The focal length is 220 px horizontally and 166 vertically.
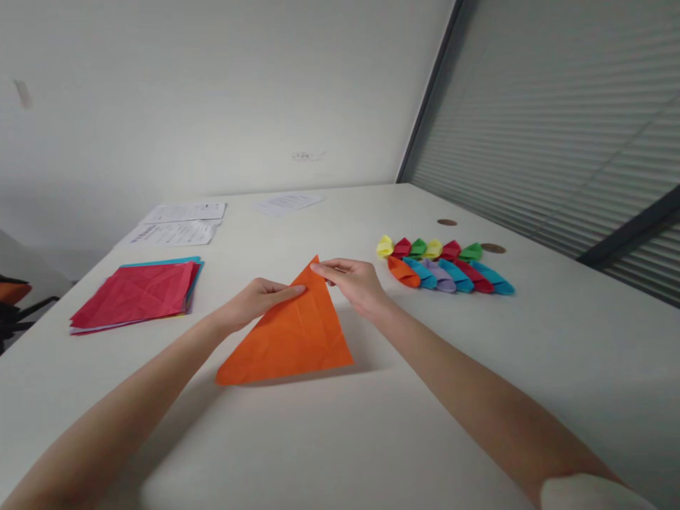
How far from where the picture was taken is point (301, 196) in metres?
0.955

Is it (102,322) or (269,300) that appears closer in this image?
(269,300)

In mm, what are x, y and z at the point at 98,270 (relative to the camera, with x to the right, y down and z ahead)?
(-585, 50, 438)

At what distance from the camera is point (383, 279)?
534 mm

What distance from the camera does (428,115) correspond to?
39.60 inches

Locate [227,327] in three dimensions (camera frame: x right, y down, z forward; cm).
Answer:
(-13.7, 11.9, 25.3)

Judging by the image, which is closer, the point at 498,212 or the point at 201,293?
the point at 201,293

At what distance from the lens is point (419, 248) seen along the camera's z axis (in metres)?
0.617

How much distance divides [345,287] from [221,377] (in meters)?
0.219

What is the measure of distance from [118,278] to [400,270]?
2.107 ft

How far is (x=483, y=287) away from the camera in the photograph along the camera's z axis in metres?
0.514

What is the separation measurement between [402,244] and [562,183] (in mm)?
468

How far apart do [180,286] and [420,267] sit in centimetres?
53.1

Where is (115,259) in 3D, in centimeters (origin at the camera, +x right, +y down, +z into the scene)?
(-58.7, 1.5, 48.1)

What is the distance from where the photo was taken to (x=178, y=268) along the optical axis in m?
0.471

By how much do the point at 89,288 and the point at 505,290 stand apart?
861 millimetres

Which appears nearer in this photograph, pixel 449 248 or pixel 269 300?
pixel 269 300

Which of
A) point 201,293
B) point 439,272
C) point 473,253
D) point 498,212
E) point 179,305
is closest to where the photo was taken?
point 179,305

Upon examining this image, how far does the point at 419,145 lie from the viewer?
107.5 centimetres

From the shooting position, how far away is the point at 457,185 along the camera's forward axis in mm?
957

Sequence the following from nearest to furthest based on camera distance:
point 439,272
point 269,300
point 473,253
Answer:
1. point 269,300
2. point 439,272
3. point 473,253

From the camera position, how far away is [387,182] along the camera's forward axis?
1.311m

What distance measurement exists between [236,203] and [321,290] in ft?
2.411
